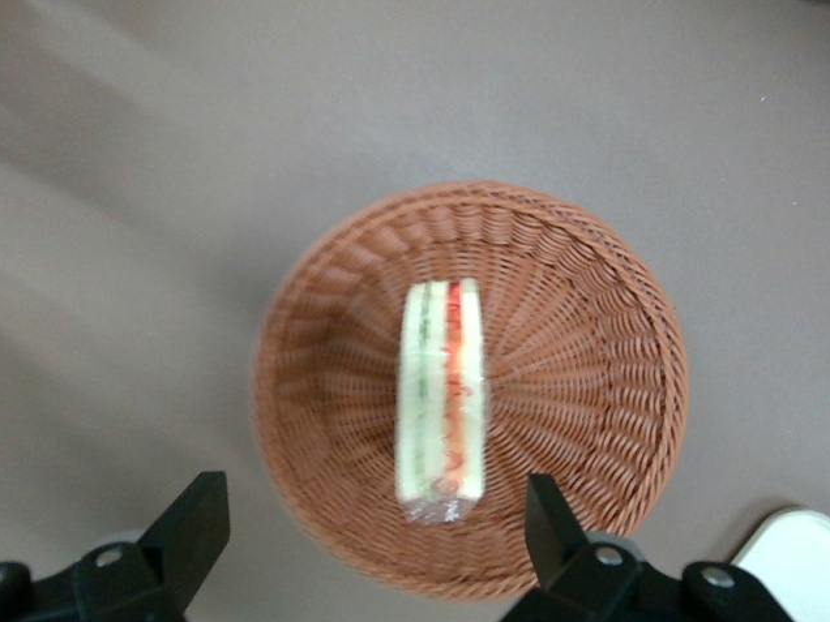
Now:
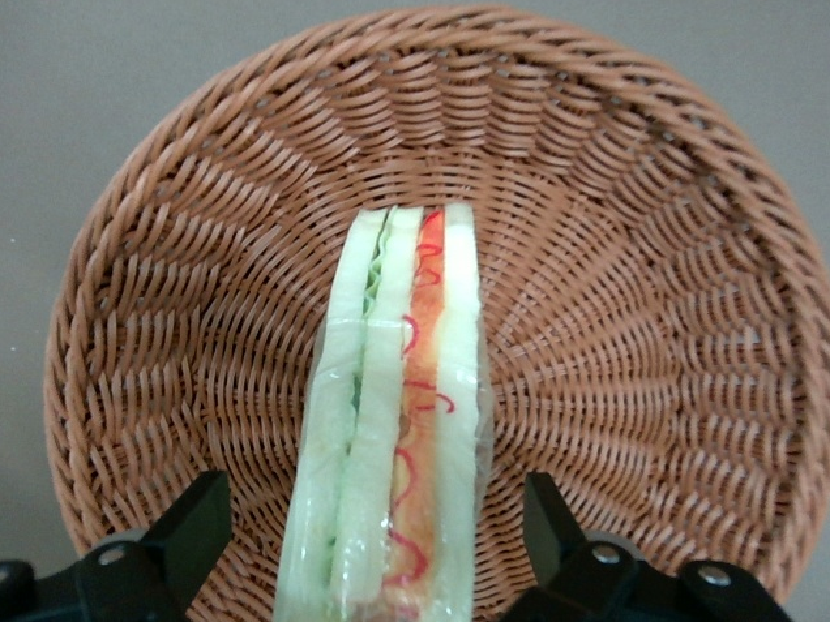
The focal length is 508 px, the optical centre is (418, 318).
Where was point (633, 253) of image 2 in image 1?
[574, 295]
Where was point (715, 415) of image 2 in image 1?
[628, 387]
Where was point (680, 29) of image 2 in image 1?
[596, 156]
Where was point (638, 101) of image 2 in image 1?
[561, 226]
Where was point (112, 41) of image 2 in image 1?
[258, 190]
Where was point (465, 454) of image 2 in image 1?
[477, 414]
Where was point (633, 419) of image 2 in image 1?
[580, 393]
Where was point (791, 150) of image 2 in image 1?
[670, 224]
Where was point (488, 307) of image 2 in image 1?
[489, 333]
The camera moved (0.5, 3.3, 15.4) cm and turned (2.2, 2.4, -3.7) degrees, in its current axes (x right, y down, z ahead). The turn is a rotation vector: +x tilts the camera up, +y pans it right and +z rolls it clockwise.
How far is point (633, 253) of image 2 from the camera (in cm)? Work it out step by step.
Match in image 1: (574, 295)
Lens distortion: small
Without the rotation = (574, 295) rotated by (-2.2, -2.4, 3.7) degrees = (551, 324)
Shift in x = 551 - 633 = -82 px
Pixels from centre = 551 - 418 = 133 px
Depth = (focal length * move right - pixels from centre * move ahead) / shift = (508 * 0.5 - 133 * 15.4) / (-82) = (254 - 2048.2) / (-82) = -1794.2 / (-82) = 21.9 cm
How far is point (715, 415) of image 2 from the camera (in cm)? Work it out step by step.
Match in image 1: (628, 387)
Lens distortion: small
Without the rotation = (628, 387) rotated by (-2.2, -2.4, 3.7) degrees = (599, 418)
Shift in x = 599 - 715 = -116 px
Pixels from centre = 599 - 418 = 181 px
Depth = (focal length * move right - pixels from centre * move ahead) / shift = (508 * 0.5 - 181 * 15.4) / (-116) = (254 - 2787.4) / (-116) = -2533.4 / (-116) = 21.8 cm
